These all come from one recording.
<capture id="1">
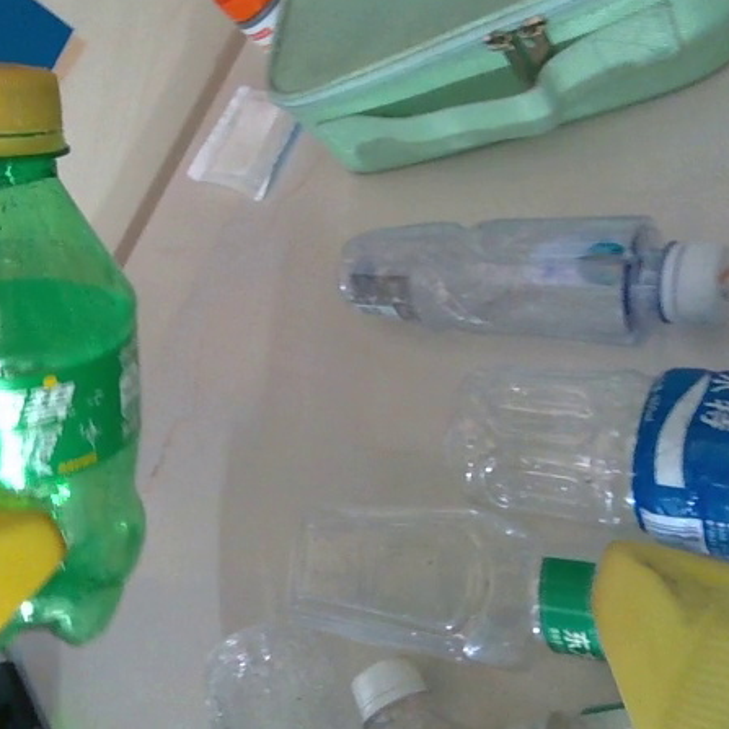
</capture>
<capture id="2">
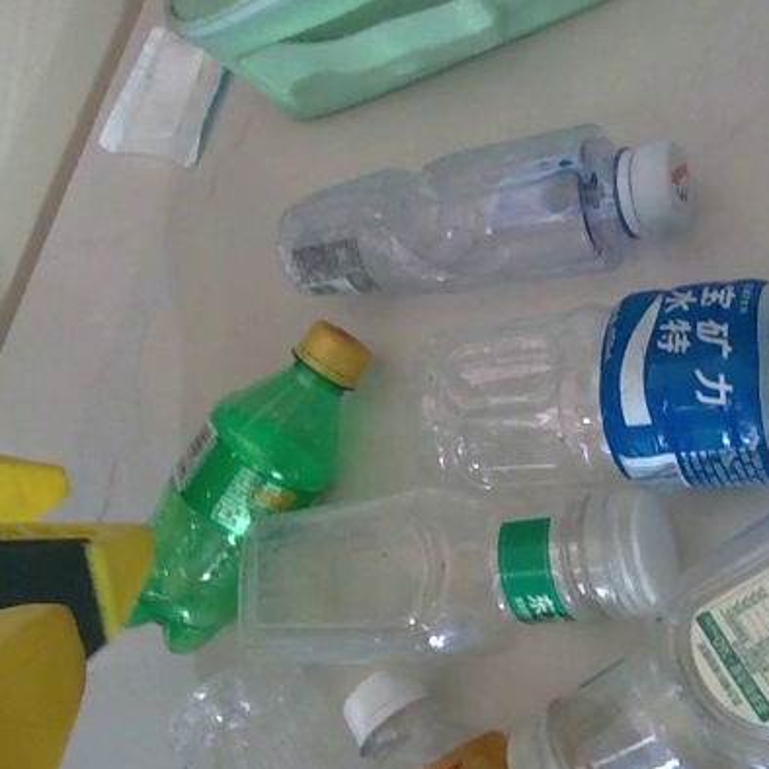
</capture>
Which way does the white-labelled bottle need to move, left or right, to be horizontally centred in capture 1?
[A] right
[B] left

[B]

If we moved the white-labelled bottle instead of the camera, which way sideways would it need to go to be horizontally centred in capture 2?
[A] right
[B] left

[B]

